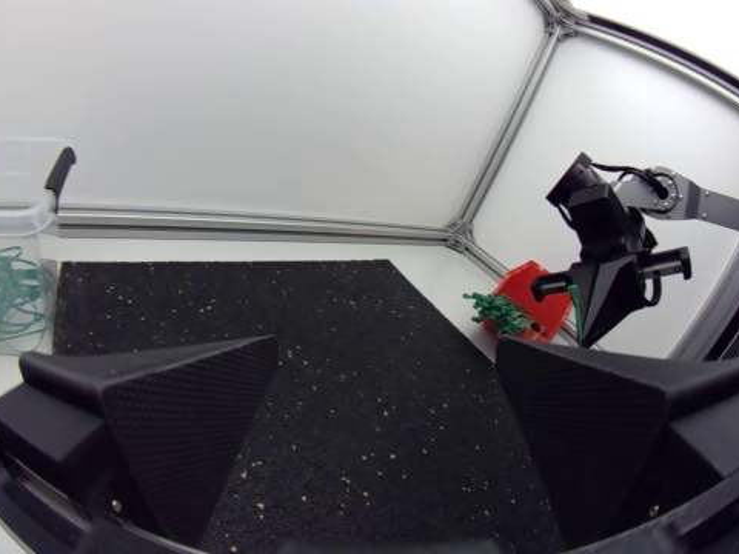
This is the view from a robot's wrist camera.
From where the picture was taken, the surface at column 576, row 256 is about 78.0 cm away.
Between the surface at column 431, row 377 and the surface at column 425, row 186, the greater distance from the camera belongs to the surface at column 425, row 186.
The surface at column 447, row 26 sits 57.9 cm from the camera.
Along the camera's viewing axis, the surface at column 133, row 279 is 38.0 cm out.
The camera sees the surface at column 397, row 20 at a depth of 51.8 cm.
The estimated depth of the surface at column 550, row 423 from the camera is 7.5 cm.
